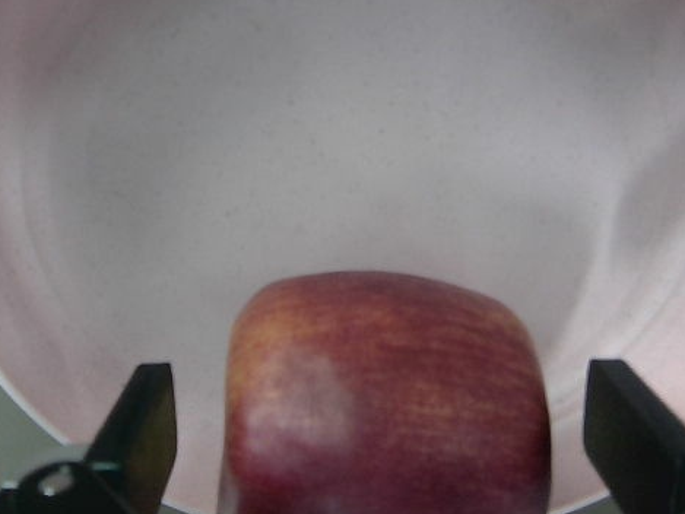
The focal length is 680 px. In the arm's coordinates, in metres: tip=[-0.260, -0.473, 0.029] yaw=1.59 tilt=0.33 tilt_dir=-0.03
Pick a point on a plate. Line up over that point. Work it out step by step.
Plate: at (218, 79)
Where the gripper would land: (374, 299)
Offset right in the image: about -0.036 m
Offset up in the image: about 0.064 m
Image right, in the arm's axes = (cos(yaw), sin(yaw)) = (cos(1.59), sin(1.59)) = (-0.019, 1.000)
Image up, in the arm's axes = (-sin(yaw), cos(yaw)) = (-1.000, -0.019)
Move = offset right * image right + offset up * image up = -0.036 * (-0.019, 1.000) + 0.064 * (-1.000, -0.019) = (-0.063, -0.037) m
Target = tip + move = (-0.260, -0.473) + (-0.063, -0.037) = (-0.323, -0.510) m
Distance to move = sqrt((-0.063)^2 + (-0.037)^2) = 0.073 m
Lined up before moving (within 0.02 m)? 0.073 >= 0.02, so no
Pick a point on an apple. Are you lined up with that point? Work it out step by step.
Apple: at (390, 427)
Where the gripper would land: (374, 299)
Offset right in the image: about 0.000 m
Offset up in the image: about 0.022 m, ignoring height (the point only appears below the landing spot because of the viewpoint)
Image right, in the arm's axes = (cos(yaw), sin(yaw)) = (cos(1.59), sin(1.59)) = (-0.019, 1.000)
Image up, in the arm's axes = (-sin(yaw), cos(yaw)) = (-1.000, -0.019)
Move = offset right * image right + offset up * image up = 0.000 * (-0.019, 1.000) + 0.022 * (-1.000, -0.019) = (-0.022, 0.000) m
Target = tip + move = (-0.260, -0.473) + (-0.022, 0.000) = (-0.282, -0.473) m
Distance to move = sqrt((-0.022)^2 + 0.000^2) = 0.022 m
Lined up (within 0.02 m)? 0.022 >= 0.02, so no
